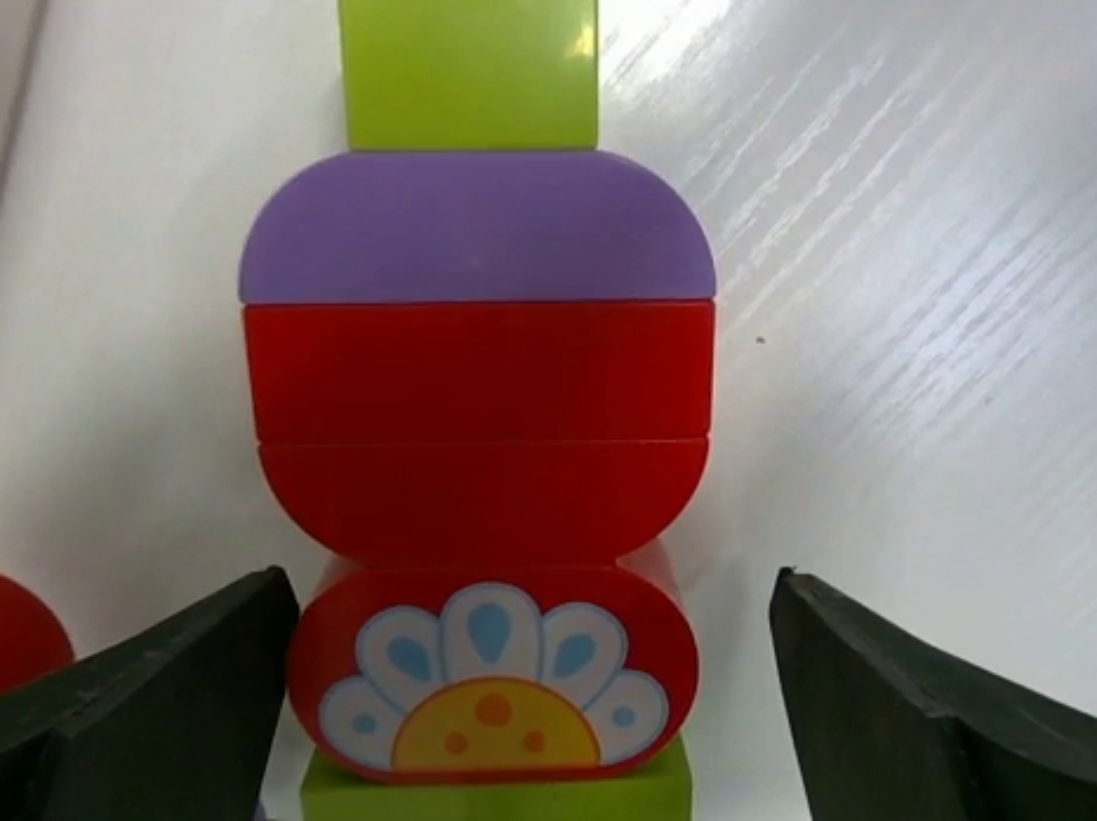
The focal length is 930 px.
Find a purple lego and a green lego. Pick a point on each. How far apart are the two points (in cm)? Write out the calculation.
Purple lego: at (370, 229), depth ≈ 12.0 cm
Green lego: at (455, 67), depth ≈ 11.4 cm
Offset in the image plane ≈ 2.2 cm
Depth offset = 12.0 - 11.4 = 0.6 cm
Straight-line distance = sqrt(offset in the image plane^2 + depth offset^2) = sqrt(2.2^2 + 0.6^2) = 2.3 cm
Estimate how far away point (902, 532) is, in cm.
16.9
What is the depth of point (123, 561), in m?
0.17
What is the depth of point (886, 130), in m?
0.15
